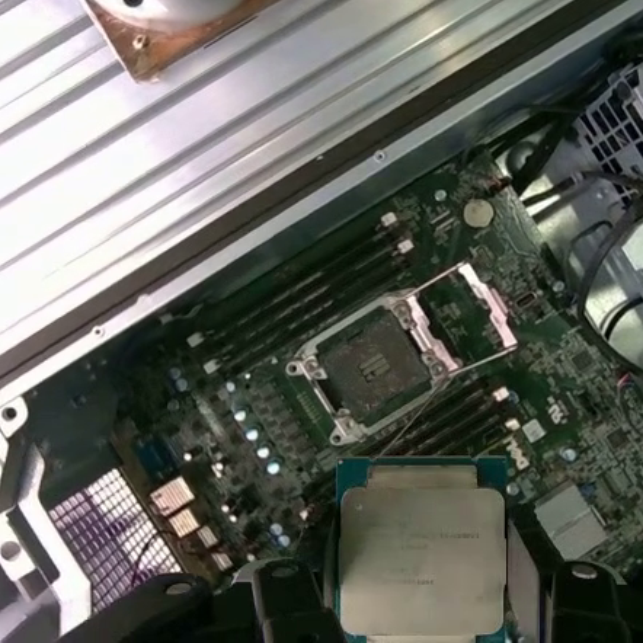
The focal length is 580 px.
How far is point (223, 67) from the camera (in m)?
0.41
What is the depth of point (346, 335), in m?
0.39
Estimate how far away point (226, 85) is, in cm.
40.9
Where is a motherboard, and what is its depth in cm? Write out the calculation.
Position in the image: (413, 336)
Opposite edges: (189, 557), (586, 340)
Span in the image = √((586 − 189)² + (557 − 340)²) = 452 px
True span ≈ 29.8 cm
Depth = focal length × true span ÷ span in the image = 580 × 29.8 ÷ 452 = 38.2 cm
